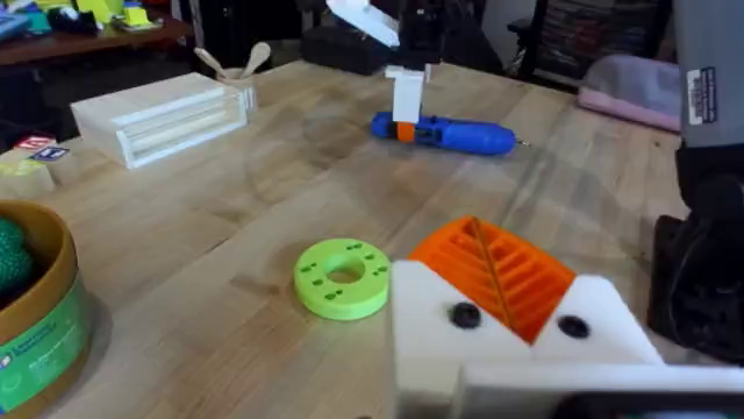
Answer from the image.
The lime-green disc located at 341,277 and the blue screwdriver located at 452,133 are 30.9 cm apart.
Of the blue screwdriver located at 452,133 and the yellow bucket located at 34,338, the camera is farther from the blue screwdriver.
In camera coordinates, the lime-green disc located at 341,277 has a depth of 39.8 cm.
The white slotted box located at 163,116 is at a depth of 56.4 cm.
